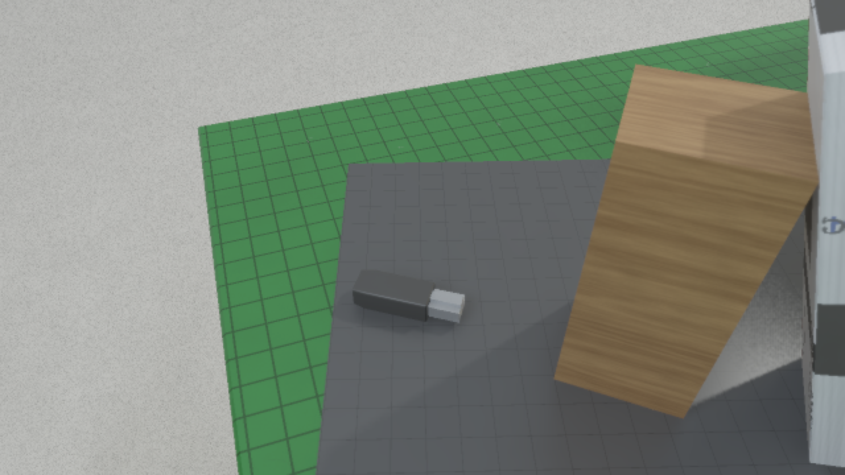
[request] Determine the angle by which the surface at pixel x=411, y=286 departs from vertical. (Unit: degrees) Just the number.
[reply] 90
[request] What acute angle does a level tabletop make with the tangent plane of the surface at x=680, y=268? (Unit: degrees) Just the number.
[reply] 90
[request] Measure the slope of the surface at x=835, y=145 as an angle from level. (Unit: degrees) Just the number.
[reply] 90
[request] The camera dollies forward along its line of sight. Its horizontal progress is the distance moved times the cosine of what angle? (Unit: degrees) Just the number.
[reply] 44
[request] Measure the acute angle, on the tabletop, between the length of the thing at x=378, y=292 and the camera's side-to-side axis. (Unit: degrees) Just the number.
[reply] 16
